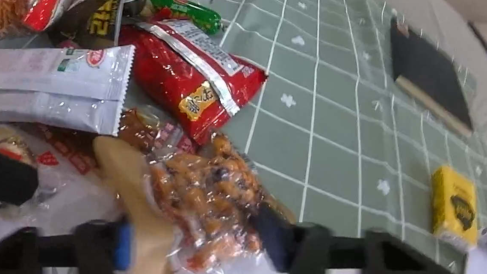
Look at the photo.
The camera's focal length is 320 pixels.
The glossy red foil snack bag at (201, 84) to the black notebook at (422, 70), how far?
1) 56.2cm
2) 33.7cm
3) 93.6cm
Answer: 2) 33.7cm
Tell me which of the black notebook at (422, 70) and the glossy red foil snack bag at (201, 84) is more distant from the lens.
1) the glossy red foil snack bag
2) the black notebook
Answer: 2) the black notebook
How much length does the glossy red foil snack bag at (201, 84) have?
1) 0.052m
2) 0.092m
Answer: 2) 0.092m
